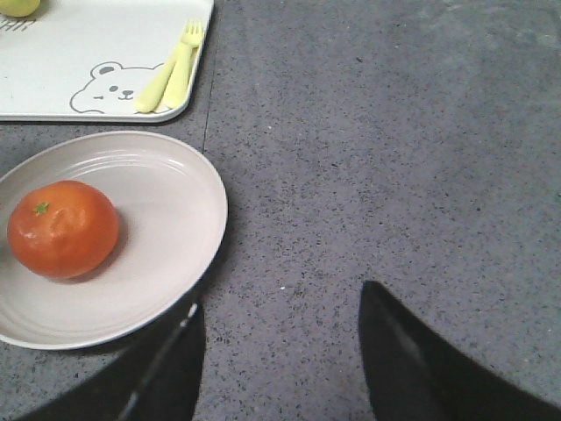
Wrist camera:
Operator: What is the depth separation between the spot at pixel (25, 217) and the spot at pixel (241, 95), the farther of the two?
[1] 17 cm [2] 33 cm
Robot: 1
Operator: Kindly provide the distance between the spot at pixel (150, 99) and the spot at pixel (25, 217).
[1] 20 cm [2] 27 cm
Robot: 1
Operator: Where along the depth axis is the spot at pixel (150, 99), counting from the camera?
[1] 45 cm [2] 19 cm [3] 29 cm [4] 69 cm
Robot: 1
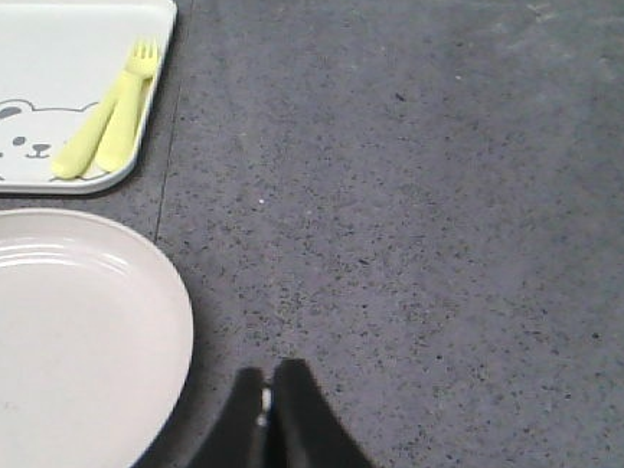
Operator: What is the depth separation between the spot at pixel (12, 438) and the spot at pixel (201, 28), the farther of the two?
[1] 28 cm [2] 50 cm [3] 90 cm
Robot: 1
Operator: Kindly provide the distance between the spot at pixel (412, 460) and the spot at pixel (471, 58).
[1] 50 cm [2] 36 cm
Robot: 2
Operator: Where along the depth axis is the spot at pixel (339, 167), counting from the camera?
[1] 47 cm [2] 23 cm [3] 33 cm
Robot: 1
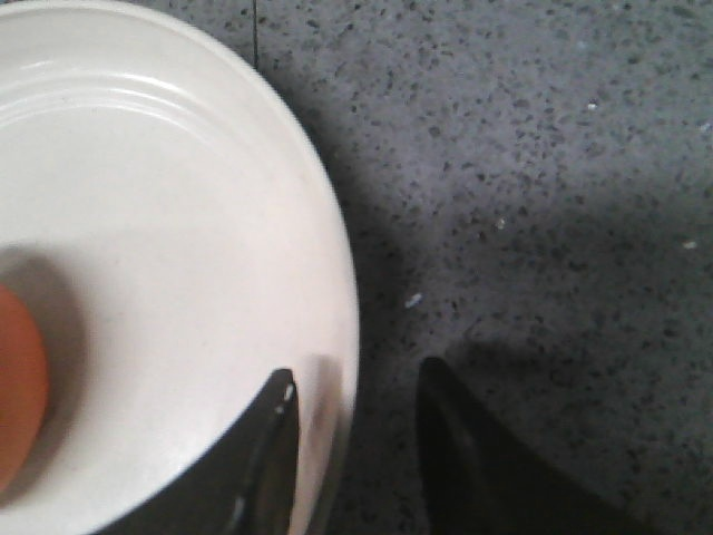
Operator: Kindly provide the distance between the spot at pixel (212, 338) and the spot at pixel (125, 193).
[1] 5 cm [2] 3 cm
Robot: 1
Operator: Where along the depth axis is the spot at pixel (696, 439), counting from the camera?
[1] 12 cm [2] 8 cm
Robot: 1
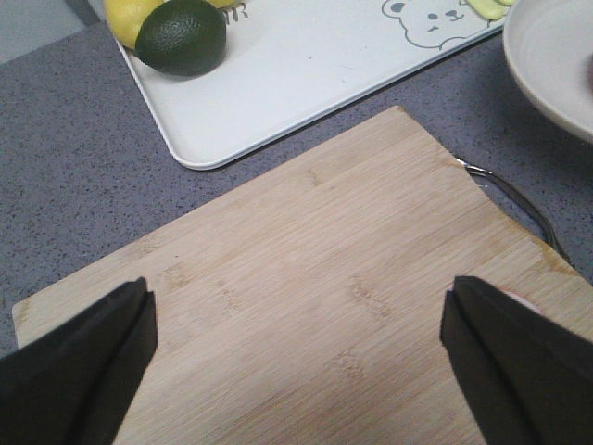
Operator: Kindly provide the distance between the spot at pixel (452, 158) and the spot at pixel (477, 152).
[1] 3 cm [2] 6 cm [3] 2 cm
Robot: 1
Operator: Where along the depth axis is the spot at pixel (540, 155), counting from the camera?
[1] 35 cm [2] 20 cm
Robot: 1
